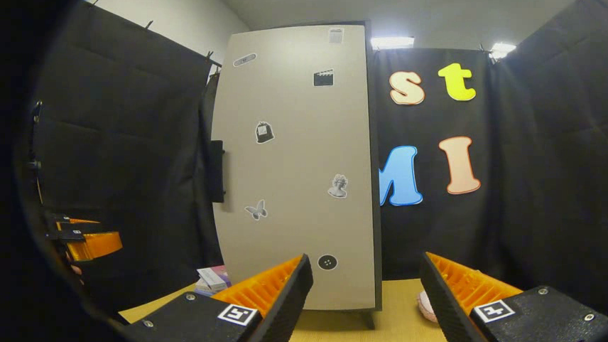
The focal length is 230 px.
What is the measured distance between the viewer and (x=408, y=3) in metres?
1.58

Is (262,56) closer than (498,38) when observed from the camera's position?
Yes

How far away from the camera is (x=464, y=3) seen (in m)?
1.24

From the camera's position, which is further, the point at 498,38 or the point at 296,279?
the point at 498,38

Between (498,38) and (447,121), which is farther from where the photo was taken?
(498,38)

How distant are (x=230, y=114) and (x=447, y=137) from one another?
93.6 cm

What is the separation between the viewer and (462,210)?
0.79 m

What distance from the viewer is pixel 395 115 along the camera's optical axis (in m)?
0.99

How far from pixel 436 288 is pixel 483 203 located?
3.147 feet

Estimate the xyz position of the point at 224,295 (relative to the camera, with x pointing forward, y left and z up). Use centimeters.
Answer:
(10.0, 4.8, -7.4)

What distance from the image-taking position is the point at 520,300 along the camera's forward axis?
0.05 m

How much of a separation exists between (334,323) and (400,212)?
0.61 m

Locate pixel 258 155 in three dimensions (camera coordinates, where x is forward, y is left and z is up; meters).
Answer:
(0.329, 0.068, 0.025)

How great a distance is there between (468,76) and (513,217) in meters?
0.86

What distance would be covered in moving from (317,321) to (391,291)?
0.33 metres

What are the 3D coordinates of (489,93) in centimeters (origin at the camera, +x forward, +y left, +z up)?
(80.9, -92.8, 45.2)

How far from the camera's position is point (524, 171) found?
1.947ft

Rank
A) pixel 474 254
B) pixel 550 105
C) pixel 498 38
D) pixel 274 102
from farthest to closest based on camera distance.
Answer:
pixel 498 38 > pixel 474 254 > pixel 550 105 > pixel 274 102

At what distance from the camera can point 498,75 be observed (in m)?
0.75

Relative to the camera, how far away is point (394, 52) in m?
1.08

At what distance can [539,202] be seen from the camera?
49.4 cm

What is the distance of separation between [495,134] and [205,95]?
1634 mm

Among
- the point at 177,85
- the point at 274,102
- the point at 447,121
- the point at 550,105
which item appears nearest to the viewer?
the point at 274,102
